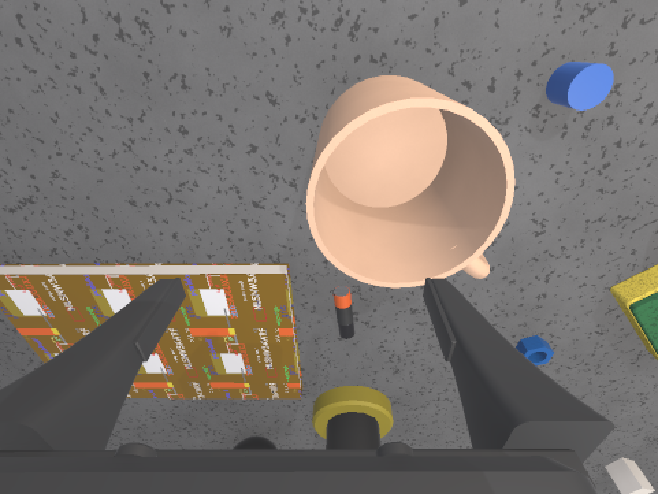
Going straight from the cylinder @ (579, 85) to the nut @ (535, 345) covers 8.6 inches.
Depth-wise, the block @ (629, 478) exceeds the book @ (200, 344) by 4.4 inches.
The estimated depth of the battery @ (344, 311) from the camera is 10.2 inches.
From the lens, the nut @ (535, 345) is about 11.0 inches away.
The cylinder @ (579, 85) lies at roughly 6.3 inches from the camera.
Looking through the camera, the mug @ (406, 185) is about 8.2 inches away.
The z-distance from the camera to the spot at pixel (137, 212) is 9.1 inches.
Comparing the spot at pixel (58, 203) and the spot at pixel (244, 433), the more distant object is the spot at pixel (244, 433).
